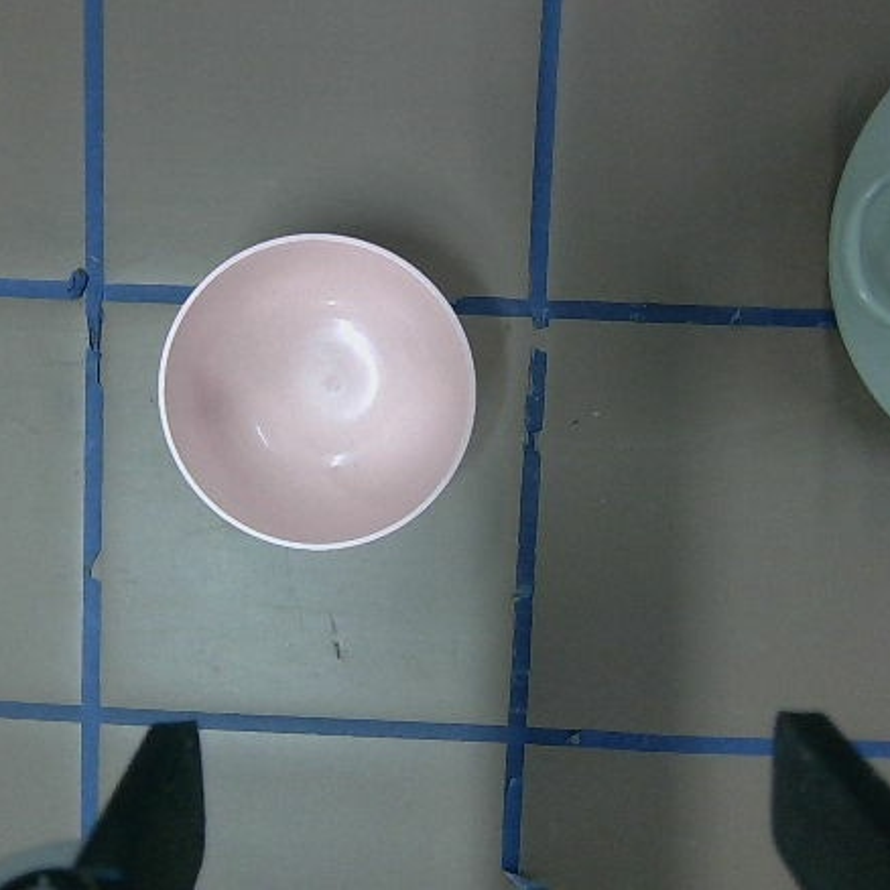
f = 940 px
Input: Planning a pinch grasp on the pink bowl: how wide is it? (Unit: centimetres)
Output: 15.0 cm
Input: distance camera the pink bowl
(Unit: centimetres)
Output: 50.3 cm
